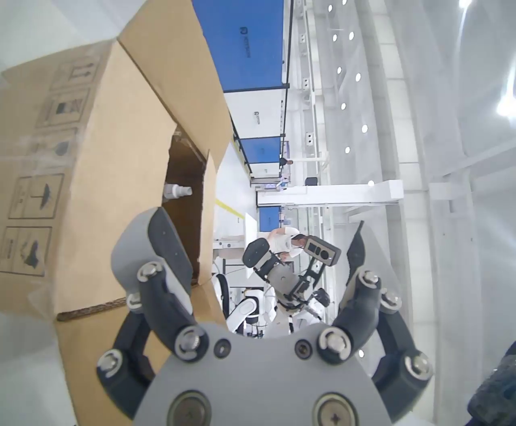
What's the physical length of the heavy white beam located at (389, 191)?
A) 8.00 m
B) 16.27 m
C) 3.93 m
C
For my lab report, what is the width of the heavy white beam located at (389, 191)?
A) 1.32 m
B) 0.87 m
C) 0.58 m
C
Estimate the camera's range to the heavy white beam located at (389, 191).
A) 8.91 m
B) 2.00 m
C) 18.81 m
D) 4.22 m
D
how far is the heavy white beam located at (389, 191) from the cardboard box located at (92, 139) in real life
A) 2.47 m
B) 5.04 m
B
